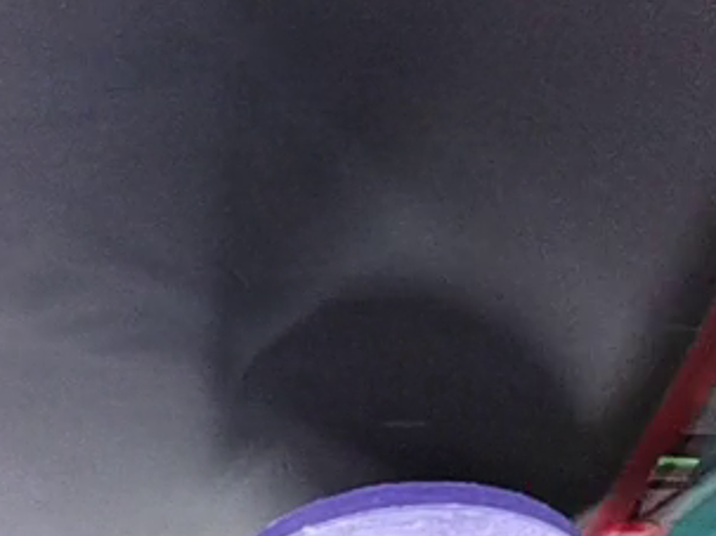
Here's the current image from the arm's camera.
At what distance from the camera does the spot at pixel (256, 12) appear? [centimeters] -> 7.3 cm
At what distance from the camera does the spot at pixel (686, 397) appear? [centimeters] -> 8.9 cm
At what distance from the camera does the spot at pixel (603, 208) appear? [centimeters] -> 7.9 cm
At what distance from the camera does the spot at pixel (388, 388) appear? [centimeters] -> 9.5 cm
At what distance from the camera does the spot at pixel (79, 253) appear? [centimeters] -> 9.2 cm
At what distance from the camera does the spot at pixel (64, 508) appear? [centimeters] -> 12.0 cm
